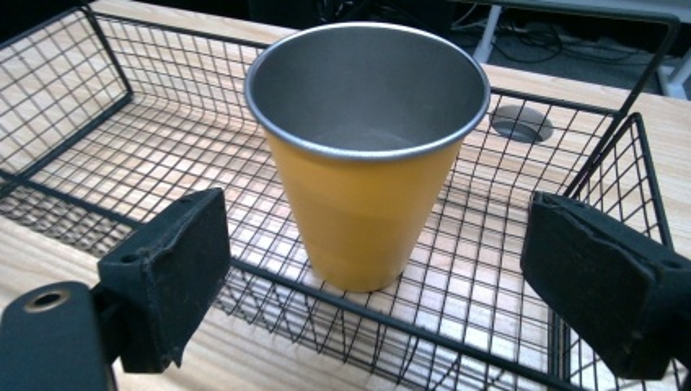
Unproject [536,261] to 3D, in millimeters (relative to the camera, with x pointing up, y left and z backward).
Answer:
(-15, -44, -81)

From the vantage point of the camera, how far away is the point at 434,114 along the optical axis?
16.0cm

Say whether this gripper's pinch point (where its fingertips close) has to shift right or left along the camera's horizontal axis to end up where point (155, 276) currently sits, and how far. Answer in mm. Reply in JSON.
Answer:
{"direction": "left", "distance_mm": 38}

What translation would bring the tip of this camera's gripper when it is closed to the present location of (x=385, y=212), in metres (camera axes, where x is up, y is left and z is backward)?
(0.000, -0.005, -0.012)

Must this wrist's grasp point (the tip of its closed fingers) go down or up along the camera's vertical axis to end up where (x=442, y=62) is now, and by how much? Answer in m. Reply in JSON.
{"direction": "up", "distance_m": 0.062}

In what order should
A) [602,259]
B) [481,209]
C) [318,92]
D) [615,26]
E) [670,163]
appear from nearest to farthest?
[602,259] → [318,92] → [481,209] → [670,163] → [615,26]

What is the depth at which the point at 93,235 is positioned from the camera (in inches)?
8.80

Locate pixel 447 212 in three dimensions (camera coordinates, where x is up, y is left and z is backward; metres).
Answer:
(-0.011, -0.066, -0.229)

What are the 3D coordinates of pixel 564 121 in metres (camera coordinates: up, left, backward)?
(0.061, -0.180, -0.288)

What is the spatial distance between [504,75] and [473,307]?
241 mm

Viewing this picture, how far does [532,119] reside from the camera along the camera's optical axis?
0.290 metres

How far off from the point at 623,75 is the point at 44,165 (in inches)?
73.73

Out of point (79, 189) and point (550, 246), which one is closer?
point (550, 246)

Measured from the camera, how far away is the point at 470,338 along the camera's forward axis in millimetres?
178

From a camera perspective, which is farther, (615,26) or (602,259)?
(615,26)

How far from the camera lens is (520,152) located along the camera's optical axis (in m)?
0.265

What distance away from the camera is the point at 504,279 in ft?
0.649

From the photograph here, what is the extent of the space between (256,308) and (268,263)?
0.090 feet

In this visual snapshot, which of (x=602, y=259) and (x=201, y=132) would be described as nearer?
(x=602, y=259)

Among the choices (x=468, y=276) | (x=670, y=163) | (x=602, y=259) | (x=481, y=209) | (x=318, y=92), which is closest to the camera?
(x=602, y=259)

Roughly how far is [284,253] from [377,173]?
0.122m

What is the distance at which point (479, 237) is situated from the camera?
217mm

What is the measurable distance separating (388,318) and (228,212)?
0.158 m

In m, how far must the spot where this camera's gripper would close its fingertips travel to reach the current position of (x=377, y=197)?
0.007

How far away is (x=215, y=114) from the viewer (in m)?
0.301

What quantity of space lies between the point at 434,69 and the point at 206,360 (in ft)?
0.571

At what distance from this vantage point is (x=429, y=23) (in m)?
1.497
